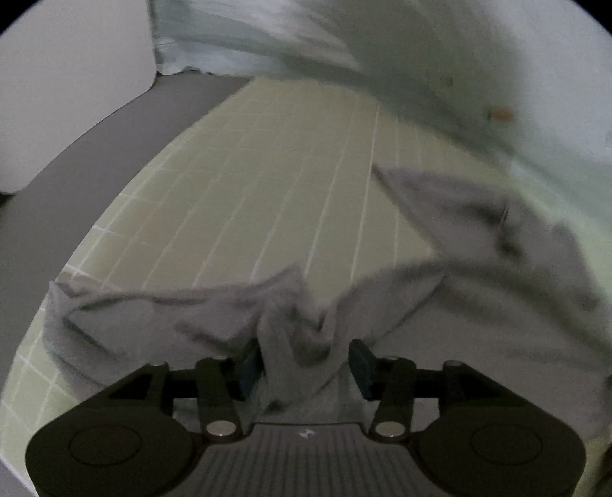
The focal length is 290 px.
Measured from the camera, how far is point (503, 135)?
0.419m

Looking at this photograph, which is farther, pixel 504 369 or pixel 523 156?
pixel 523 156

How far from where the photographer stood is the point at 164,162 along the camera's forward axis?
0.904ft

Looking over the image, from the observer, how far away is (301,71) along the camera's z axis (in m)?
0.451

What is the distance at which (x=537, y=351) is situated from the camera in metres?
0.224

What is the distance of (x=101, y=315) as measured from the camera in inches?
6.55

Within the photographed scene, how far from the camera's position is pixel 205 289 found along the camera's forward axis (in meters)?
0.202

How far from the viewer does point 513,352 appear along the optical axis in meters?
0.220

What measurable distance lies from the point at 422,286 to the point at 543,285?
203 mm

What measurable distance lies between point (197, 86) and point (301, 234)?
397 mm

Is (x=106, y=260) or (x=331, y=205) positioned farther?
(x=331, y=205)

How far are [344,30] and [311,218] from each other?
1.322 feet

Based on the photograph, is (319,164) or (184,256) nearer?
(184,256)

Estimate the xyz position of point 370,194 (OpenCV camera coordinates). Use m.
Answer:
(0.069, -0.088, 0.305)

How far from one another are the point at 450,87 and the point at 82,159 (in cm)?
59.6

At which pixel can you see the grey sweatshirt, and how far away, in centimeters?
(237, 310), 19.6 centimeters

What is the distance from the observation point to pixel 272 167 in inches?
11.79

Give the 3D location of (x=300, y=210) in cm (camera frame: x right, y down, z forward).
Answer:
(-0.7, -6.1, 27.0)
